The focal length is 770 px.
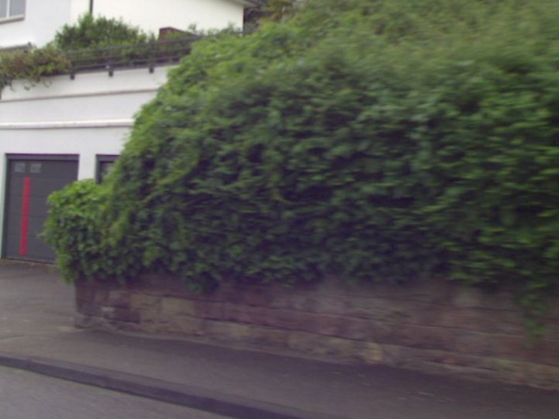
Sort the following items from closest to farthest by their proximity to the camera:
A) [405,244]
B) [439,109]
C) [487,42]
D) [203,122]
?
[439,109] → [405,244] → [487,42] → [203,122]

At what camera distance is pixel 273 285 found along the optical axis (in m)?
6.76

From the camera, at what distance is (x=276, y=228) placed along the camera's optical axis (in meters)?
6.63

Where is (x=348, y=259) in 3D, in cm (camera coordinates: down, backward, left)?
(38, -626, -53)

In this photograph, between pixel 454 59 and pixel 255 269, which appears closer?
pixel 454 59

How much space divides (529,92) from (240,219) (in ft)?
8.24

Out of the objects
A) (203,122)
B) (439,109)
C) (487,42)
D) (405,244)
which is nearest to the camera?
(439,109)

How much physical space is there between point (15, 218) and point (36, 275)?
2542 mm

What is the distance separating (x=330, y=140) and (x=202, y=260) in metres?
1.75

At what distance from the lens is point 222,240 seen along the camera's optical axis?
6.89 meters

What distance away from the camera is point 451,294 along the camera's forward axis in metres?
5.95

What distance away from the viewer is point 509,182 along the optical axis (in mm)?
5556

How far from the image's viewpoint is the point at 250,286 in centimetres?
698

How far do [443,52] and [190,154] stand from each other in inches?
90.7

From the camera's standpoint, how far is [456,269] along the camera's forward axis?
233 inches

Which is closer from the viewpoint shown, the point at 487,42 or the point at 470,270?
the point at 470,270

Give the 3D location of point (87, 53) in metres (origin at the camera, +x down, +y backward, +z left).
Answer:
(-4.01, -19.77, 5.05)

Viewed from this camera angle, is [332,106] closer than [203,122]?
Yes

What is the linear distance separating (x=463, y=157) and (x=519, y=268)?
2.72 ft

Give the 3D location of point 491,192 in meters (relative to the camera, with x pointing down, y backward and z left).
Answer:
(-0.12, -5.58, -1.44)

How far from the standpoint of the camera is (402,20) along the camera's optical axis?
8.15m

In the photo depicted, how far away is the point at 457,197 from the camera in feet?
18.5

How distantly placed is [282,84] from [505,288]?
90.7 inches
